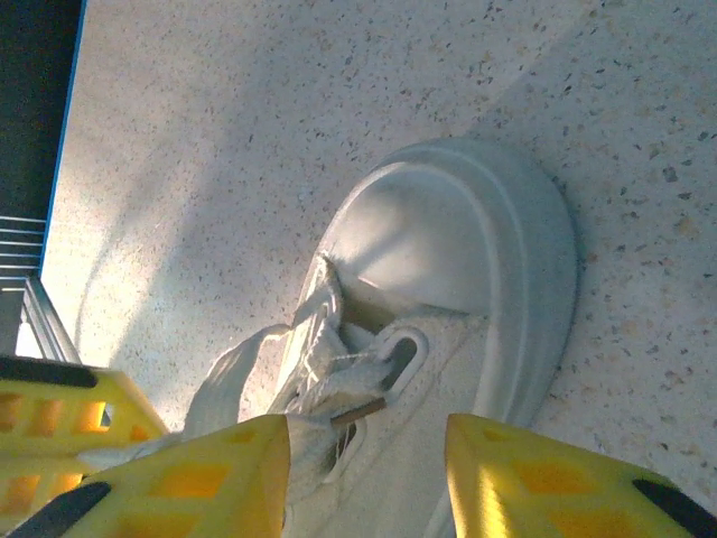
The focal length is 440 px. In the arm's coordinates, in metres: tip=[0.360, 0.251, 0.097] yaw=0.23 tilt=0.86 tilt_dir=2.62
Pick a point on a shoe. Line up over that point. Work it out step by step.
Shoe: at (434, 313)
Where the gripper would land: (459, 404)
Gap right in the image ≈ -0.005 m
Gap up in the image ≈ 0.026 m
Image right, in the arm's axes = (cos(yaw), sin(yaw)) = (cos(0.23), sin(0.23)) = (0.974, 0.228)
Image up, in the arm's axes = (-sin(yaw), cos(yaw)) = (-0.228, 0.974)
Move = gap right * image right + gap up * image up = -0.005 * (0.974, 0.228) + 0.026 * (-0.228, 0.974) = (-0.011, 0.024) m
New position = tip + move = (0.360, 0.251) + (-0.011, 0.024) = (0.349, 0.275) m
Distance to move = sqrt((-0.011)^2 + 0.024^2) = 0.026 m
Lined up to begin with (within 0.02 m)? 0.026 >= 0.02, so no
